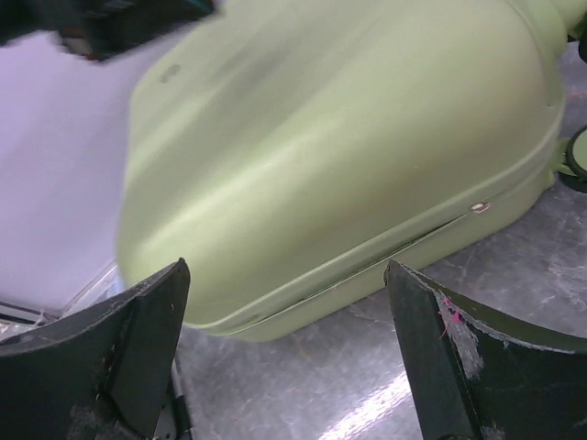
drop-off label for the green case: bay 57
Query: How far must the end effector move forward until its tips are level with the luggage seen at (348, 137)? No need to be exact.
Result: 106 mm
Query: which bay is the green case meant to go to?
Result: bay 57
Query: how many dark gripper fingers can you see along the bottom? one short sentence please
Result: there are two dark gripper fingers.
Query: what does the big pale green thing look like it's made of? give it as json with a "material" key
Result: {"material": "hard plastic"}
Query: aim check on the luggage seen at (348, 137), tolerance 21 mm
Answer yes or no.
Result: No
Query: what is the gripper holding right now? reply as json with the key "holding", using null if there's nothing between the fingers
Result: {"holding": null}
